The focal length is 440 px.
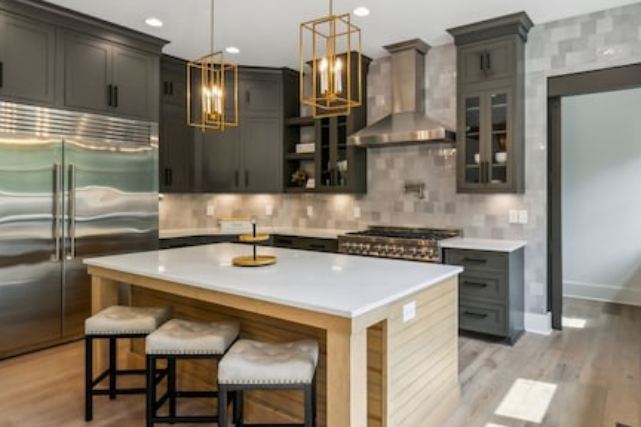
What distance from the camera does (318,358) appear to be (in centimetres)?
221

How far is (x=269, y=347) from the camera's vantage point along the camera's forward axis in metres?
2.15

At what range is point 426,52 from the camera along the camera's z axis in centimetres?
458

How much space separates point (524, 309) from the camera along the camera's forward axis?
4.06 metres

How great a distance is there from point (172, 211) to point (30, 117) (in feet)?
6.93

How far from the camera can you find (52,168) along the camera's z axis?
3.83m

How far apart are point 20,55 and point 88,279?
1904mm

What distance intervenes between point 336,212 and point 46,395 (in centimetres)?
334

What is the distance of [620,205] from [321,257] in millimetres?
3914

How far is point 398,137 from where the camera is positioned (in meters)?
4.33

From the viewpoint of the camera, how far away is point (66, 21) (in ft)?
12.8

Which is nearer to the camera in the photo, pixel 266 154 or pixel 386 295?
pixel 386 295

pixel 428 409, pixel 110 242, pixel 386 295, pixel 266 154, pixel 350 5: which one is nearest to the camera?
pixel 386 295

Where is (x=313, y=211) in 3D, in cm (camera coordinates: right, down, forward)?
(-7, -3, 577)

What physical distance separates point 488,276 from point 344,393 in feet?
7.72

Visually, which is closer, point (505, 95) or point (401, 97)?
point (505, 95)

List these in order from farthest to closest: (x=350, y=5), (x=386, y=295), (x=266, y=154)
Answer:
1. (x=266, y=154)
2. (x=350, y=5)
3. (x=386, y=295)

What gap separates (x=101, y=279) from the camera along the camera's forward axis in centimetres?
318

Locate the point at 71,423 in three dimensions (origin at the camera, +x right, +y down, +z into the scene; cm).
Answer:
(-138, 117, 268)

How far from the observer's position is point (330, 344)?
181 cm

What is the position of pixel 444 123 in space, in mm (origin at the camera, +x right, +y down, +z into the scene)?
(1303, -939, 4506)

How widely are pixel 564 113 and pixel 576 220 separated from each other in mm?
1329
